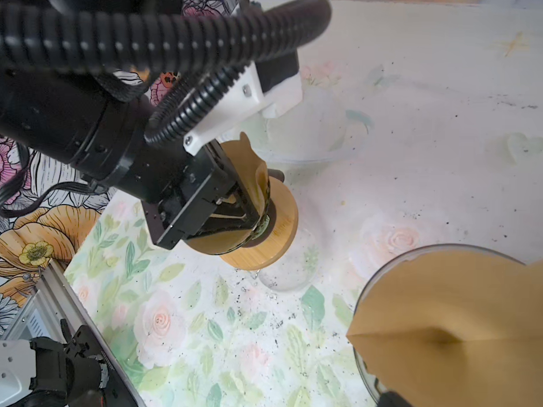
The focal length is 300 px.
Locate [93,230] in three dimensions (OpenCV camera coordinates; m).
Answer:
(-0.389, 0.057, 0.605)

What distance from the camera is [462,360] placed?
200mm

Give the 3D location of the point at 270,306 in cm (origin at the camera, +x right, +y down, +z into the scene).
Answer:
(-0.3, 13.4, 39.6)

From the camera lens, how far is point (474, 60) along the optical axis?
1.436 feet

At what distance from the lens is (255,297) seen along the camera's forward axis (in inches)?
16.12

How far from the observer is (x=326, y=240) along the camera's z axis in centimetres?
40.8

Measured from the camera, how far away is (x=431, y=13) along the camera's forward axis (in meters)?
0.496

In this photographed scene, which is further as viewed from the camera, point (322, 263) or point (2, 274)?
point (2, 274)

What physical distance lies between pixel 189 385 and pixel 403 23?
598mm

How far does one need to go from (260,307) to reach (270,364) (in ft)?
0.230

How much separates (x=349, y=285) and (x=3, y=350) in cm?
40.6

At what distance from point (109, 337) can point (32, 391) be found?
0.186 meters

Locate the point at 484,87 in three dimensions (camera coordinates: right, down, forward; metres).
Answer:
(0.259, -0.129, 0.417)

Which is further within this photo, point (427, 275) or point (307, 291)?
point (307, 291)

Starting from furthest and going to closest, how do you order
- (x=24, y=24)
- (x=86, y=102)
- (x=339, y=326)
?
1. (x=339, y=326)
2. (x=86, y=102)
3. (x=24, y=24)

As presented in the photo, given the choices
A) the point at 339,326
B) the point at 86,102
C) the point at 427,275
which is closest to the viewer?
the point at 86,102

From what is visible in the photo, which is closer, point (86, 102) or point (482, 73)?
point (86, 102)

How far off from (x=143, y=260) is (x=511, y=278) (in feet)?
1.661

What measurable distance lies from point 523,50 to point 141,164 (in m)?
0.475

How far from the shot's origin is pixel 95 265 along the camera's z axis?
22.12 inches

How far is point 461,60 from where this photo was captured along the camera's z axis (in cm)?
44.4

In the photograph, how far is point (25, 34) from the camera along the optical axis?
2.42 inches

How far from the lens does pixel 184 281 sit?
0.465m
